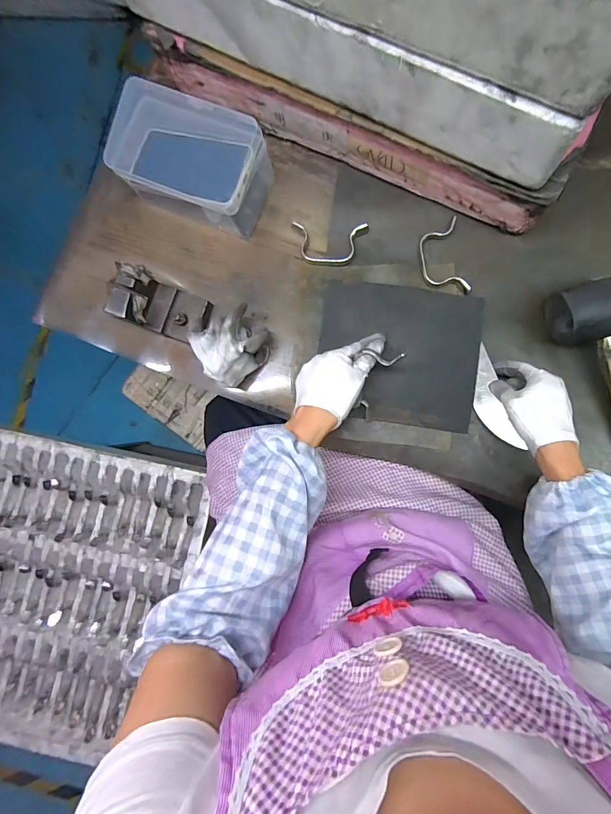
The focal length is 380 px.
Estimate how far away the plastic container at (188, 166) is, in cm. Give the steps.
Opposite edges: (111, 124), (271, 186)
Actual size ≈ 22.2 cm
Size in the image = √((271 - 111)² + (186 - 124)²) = 172 px
Distance = focal length × actual size / size in the image = 380 × 22.2 / 172 = 49.0 cm
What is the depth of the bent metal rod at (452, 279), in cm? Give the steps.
Opposite edges: (453, 216), (468, 294)
Actual size ≈ 10.6 cm
Size in the image = √((468 - 453)² + (294 - 216)²) = 79 px
Distance = focal length × actual size / size in the image = 380 × 10.6 / 79 = 51.0 cm
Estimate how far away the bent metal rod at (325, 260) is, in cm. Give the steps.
Opposite edges: (291, 228), (368, 229)
Actual size ≈ 10.3 cm
Size in the image = √((368 - 291)² + (229 - 228)²) = 77 px
Distance = focal length × actual size / size in the image = 380 × 10.3 / 77 = 50.8 cm
